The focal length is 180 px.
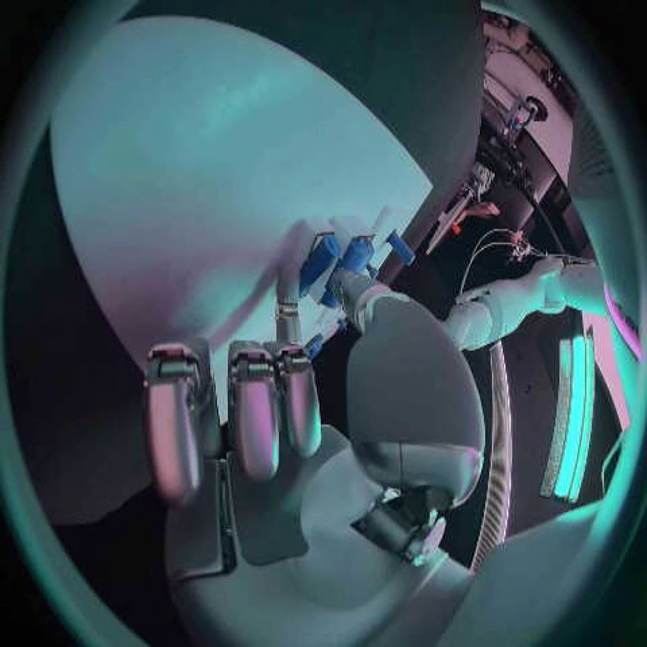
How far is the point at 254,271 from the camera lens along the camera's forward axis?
0.110 metres

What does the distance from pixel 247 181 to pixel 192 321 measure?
0.235 feet

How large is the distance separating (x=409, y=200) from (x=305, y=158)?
0.199 meters

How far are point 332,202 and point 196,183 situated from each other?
8.9cm

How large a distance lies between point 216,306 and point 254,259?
34 millimetres

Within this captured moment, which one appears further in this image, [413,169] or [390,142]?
[413,169]

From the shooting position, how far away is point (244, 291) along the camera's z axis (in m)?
0.116

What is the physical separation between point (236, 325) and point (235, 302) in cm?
2.4

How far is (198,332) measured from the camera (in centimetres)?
10.4

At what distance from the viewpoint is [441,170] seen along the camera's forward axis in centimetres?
22.7

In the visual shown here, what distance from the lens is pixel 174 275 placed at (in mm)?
67

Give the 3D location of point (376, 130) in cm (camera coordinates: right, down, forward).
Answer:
(3.8, -10.2, 9.1)

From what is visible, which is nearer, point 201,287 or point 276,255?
point 201,287

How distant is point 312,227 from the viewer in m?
0.107

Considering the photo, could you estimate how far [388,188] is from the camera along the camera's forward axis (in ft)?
0.498

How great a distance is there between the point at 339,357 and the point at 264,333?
0.442m

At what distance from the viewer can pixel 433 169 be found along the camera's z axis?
20.1cm

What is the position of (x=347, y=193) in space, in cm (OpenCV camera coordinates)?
(2.0, -7.6, 11.9)

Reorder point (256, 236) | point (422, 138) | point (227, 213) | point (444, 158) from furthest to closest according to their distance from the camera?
point (444, 158) → point (422, 138) → point (256, 236) → point (227, 213)

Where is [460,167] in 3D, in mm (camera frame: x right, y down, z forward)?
(349, -308, 307)

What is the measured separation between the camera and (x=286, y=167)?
2.95 inches

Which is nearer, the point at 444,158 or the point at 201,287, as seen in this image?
the point at 201,287

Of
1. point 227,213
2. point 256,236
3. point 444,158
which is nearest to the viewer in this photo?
point 227,213
